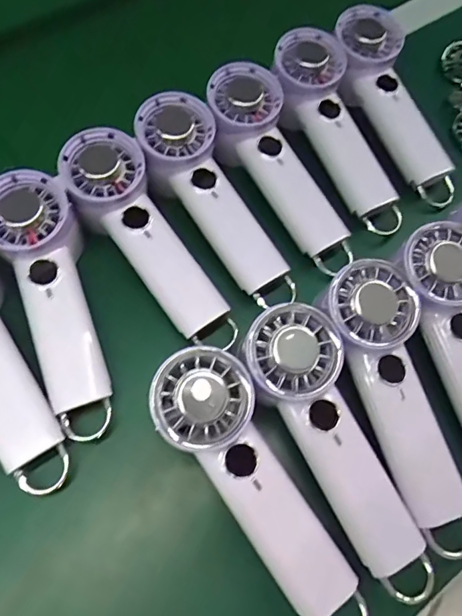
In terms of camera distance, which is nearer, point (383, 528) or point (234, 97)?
point (383, 528)

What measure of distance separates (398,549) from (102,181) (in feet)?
1.049

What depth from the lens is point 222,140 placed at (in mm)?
384

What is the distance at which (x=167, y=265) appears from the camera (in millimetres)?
352

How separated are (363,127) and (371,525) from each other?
0.309 metres

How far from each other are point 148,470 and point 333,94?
34.6cm

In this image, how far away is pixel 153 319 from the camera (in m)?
0.350

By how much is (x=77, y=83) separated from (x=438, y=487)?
2.136ft

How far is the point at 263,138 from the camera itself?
1.295ft

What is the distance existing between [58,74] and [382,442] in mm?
628

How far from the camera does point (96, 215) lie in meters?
0.356

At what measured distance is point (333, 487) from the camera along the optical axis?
0.298m

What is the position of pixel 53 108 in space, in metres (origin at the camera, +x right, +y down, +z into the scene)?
(-0.256, -0.288, 0.680)

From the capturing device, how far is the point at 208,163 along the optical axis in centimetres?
37.8

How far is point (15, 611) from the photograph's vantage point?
0.302 metres

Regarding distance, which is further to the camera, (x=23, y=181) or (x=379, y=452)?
(x=23, y=181)

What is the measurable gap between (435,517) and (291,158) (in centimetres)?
28.4

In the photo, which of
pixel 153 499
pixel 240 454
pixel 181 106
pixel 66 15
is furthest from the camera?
pixel 66 15

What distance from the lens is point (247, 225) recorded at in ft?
1.220

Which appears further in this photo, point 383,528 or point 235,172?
point 235,172

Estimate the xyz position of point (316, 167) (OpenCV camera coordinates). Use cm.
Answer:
(7.3, -12.0, 40.1)

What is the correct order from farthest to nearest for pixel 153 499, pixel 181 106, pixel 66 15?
pixel 66 15
pixel 181 106
pixel 153 499

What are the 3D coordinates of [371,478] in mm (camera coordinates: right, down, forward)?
(89, 108, 299)
